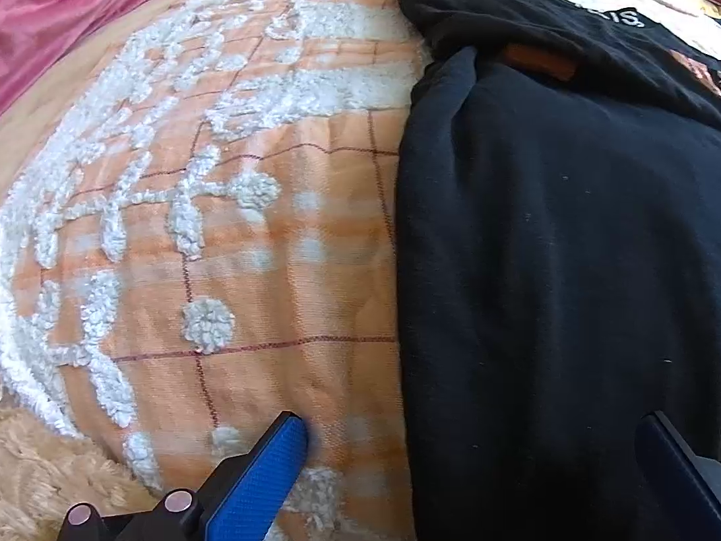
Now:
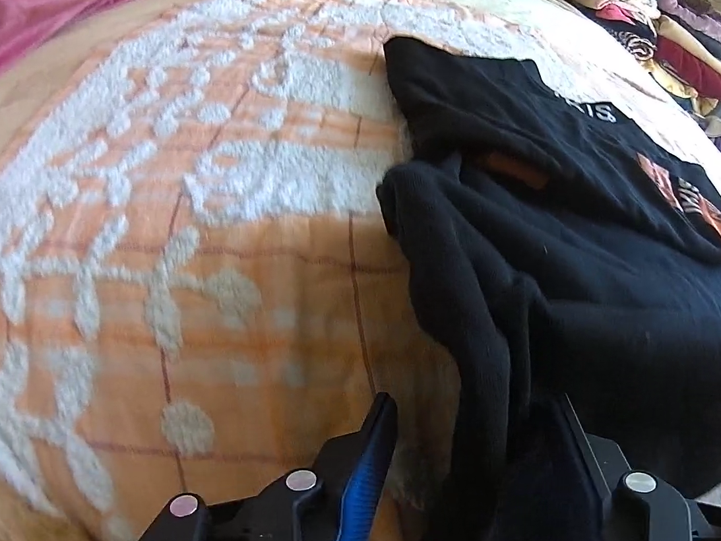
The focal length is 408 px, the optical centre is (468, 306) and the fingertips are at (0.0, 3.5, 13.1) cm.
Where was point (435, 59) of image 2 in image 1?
out of view
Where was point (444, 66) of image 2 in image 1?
out of view
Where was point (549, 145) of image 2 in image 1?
[571, 34]
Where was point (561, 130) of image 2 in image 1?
[584, 29]
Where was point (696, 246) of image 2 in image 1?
out of view
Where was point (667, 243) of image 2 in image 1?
[713, 125]
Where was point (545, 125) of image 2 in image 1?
[566, 24]
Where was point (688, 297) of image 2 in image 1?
out of view
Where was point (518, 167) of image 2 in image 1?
[542, 57]
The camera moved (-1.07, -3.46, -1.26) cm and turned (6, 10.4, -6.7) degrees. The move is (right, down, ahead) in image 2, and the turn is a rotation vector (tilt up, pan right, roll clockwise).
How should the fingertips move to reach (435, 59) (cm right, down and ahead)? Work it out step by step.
Same point in image 1: out of view, so can't triangulate
Depth by eye ≈ 26.8 cm
Right of the camera ≈ -2.5 cm
Down from the camera ≈ -18.7 cm
Offset = (right, down, depth) − fingertips = (-2.5, -18.7, 26.8) − (0.0, 3.5, 13.1) = (-2.5, -22.2, 13.7) cm
If I closed now, would that point be between the fingertips? no
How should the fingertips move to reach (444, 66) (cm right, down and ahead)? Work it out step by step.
Same point in image 1: out of view, so can't triangulate
Depth by eye ≈ 26.7 cm
Right of the camera ≈ -1.8 cm
Down from the camera ≈ -17.9 cm
Offset = (right, down, depth) − fingertips = (-1.8, -17.9, 26.7) − (0.0, 3.5, 13.1) = (-1.8, -21.4, 13.6) cm
If I closed now, would that point be between the fingertips? no
